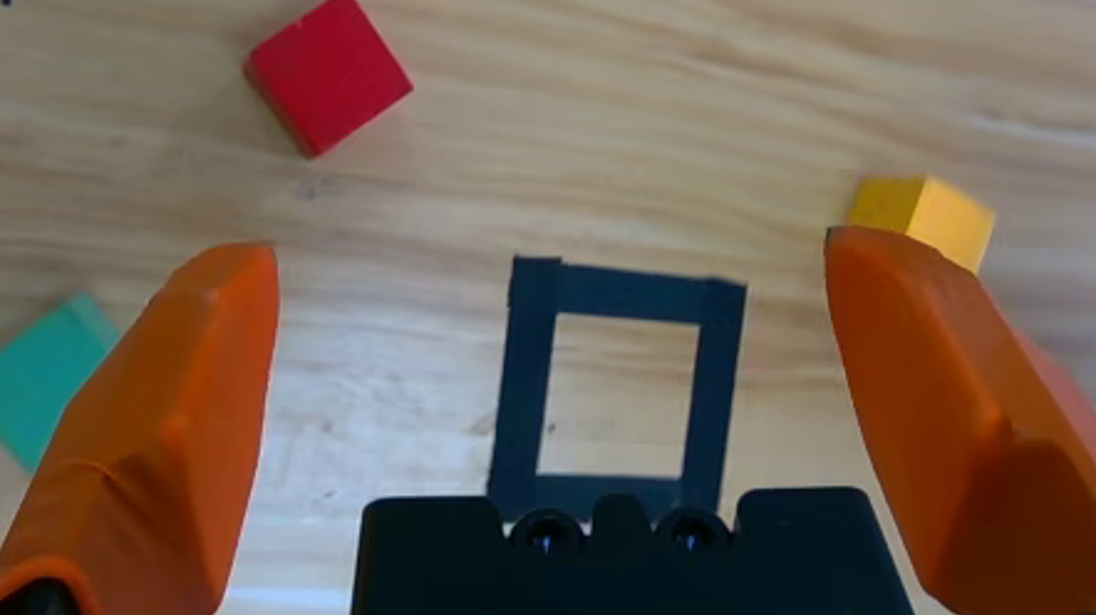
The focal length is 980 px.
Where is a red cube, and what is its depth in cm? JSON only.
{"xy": [328, 70], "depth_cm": 31.6}
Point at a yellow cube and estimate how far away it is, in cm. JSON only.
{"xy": [921, 212], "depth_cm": 38.3}
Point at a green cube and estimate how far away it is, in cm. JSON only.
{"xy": [43, 375], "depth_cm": 29.2}
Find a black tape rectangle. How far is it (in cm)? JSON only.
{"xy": [621, 288], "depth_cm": 38.9}
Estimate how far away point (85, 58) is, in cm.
33.3
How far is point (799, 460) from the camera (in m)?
0.412
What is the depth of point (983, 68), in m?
0.438
